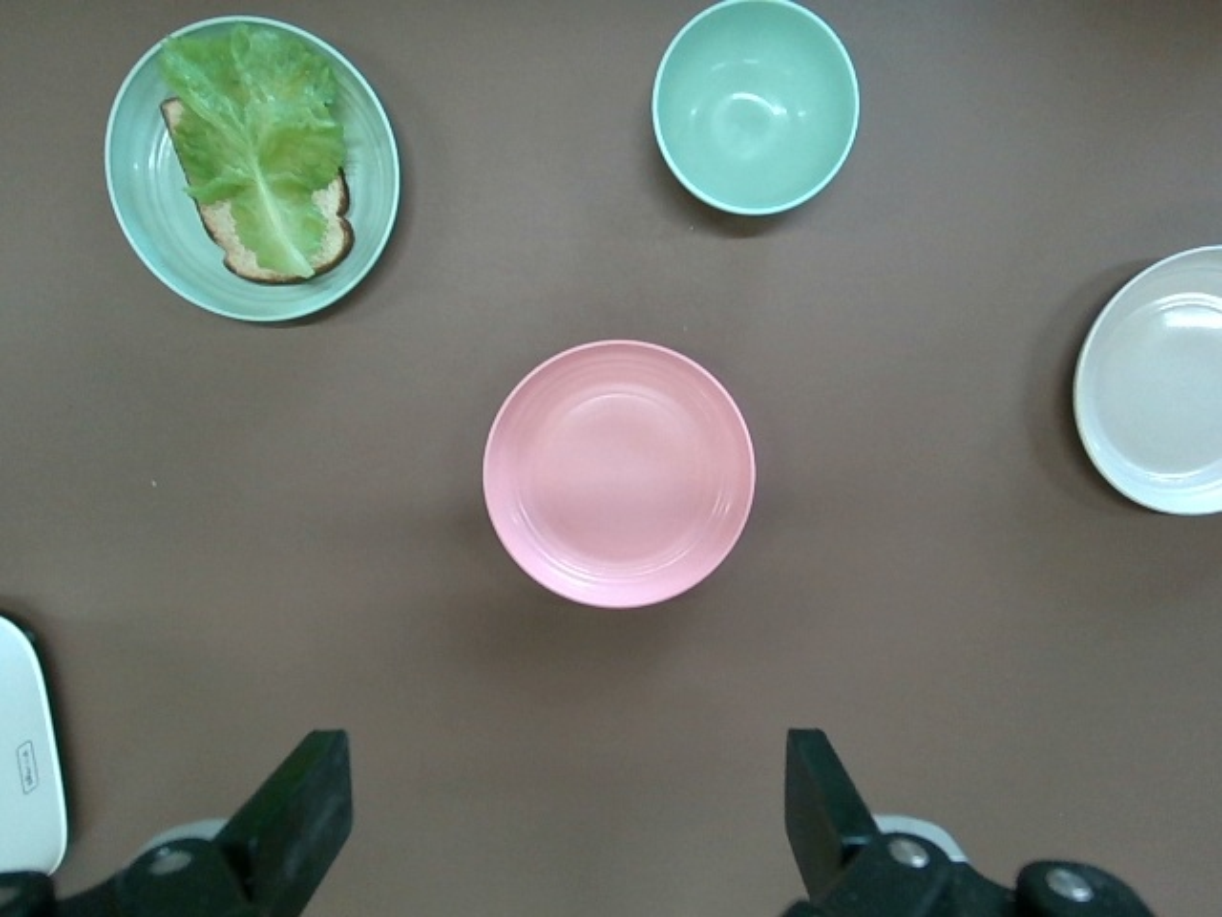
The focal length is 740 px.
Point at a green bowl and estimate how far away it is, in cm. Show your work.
Location: (757, 100)
Endpoints: (653, 107), (858, 107)
Apparent span = 858 - 653 = 205 px
Real span ~ 13.4 cm
Distance = focal length * real span / apparent span = 740 * 13.4 / 205 = 48.4 cm
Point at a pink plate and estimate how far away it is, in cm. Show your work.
Location: (617, 459)
Endpoints: (484, 473), (753, 473)
Apparent span = 753 - 484 = 269 px
Real span ~ 19.7 cm
Distance = focal length * real span / apparent span = 740 * 19.7 / 269 = 54.2 cm
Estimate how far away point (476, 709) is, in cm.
59.0
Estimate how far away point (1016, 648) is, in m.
0.589
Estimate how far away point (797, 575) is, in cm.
57.8
